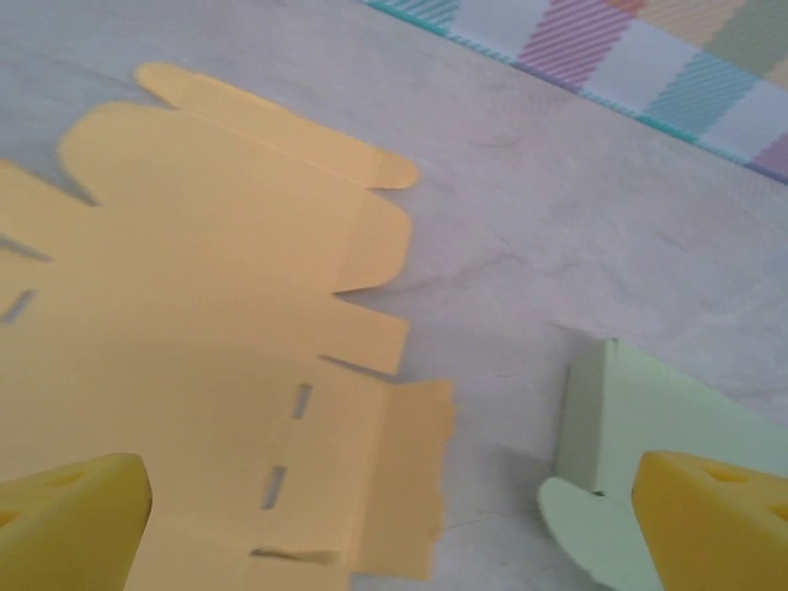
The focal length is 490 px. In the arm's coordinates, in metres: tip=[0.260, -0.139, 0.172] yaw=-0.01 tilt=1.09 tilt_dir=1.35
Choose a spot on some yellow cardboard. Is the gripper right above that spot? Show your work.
Yellow cardboard: at (181, 319)
Where the gripper would land: (260, 560)
Gap right in the picture ≈ -0.056 m
Gap up in the picture ≈ 0.110 m
Picture right, in the arm's axes = (cos(yaw), sin(yaw)) = (cos(-0.01), sin(-0.01)) = (1.000, -0.010)
Picture up, in the arm's axes = (-sin(yaw), cos(yaw)) = (0.010, 1.000)
Move = gap right * picture right + gap up * picture up = -0.056 * (1.000, -0.010) + 0.110 * (0.010, 1.000) = (-0.055, 0.111) m
Target = tip + move = (0.260, -0.139) + (-0.055, 0.111) = (0.205, -0.028) m
Distance to move = sqrt((-0.055)^2 + 0.111^2) = 0.124 m
Lined up (within 0.02 m)? 0.124 >= 0.02, so no
